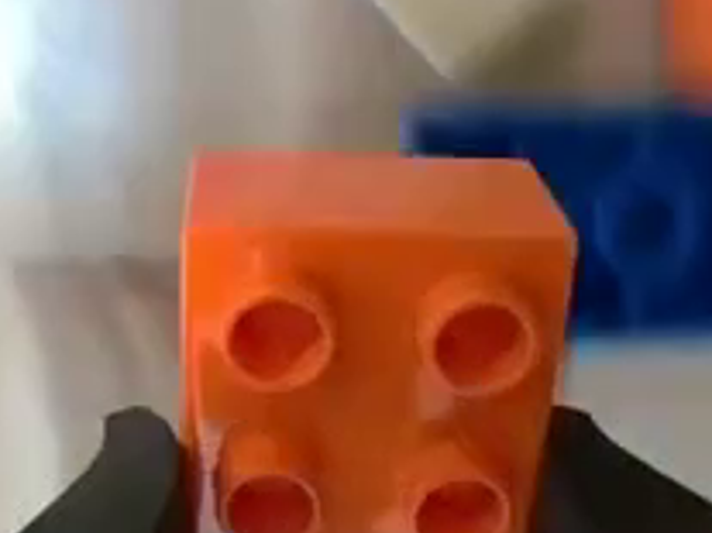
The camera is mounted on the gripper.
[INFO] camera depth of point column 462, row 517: 9.7 centimeters
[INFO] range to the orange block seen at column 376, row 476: 9.4 centimeters
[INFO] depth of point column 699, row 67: 15.6 centimeters
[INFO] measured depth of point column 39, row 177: 16.0 centimeters
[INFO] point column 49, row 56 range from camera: 15.7 centimeters
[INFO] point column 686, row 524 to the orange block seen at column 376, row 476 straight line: 2.5 centimeters
